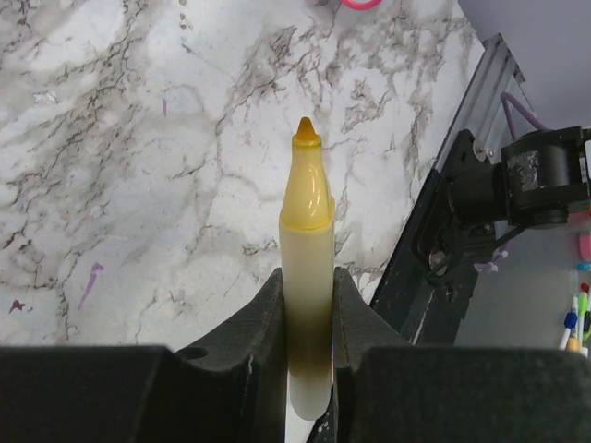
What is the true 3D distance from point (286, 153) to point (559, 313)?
52.4 cm
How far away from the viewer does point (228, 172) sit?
29.6 cm
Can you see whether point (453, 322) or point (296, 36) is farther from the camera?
point (453, 322)
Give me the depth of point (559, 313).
58.0 cm
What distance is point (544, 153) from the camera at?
34.0 cm
